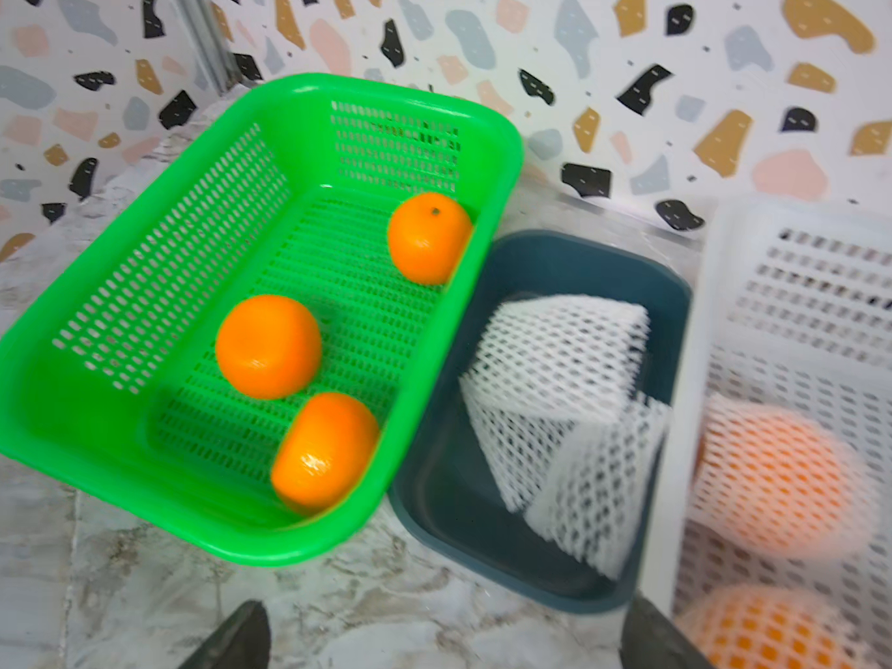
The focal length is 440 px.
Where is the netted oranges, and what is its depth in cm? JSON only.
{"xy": [776, 483], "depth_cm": 24.1}
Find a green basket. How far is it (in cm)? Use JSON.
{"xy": [68, 446], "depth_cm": 25.3}
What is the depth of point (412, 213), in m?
0.36
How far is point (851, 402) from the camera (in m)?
0.34
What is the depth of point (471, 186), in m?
0.41
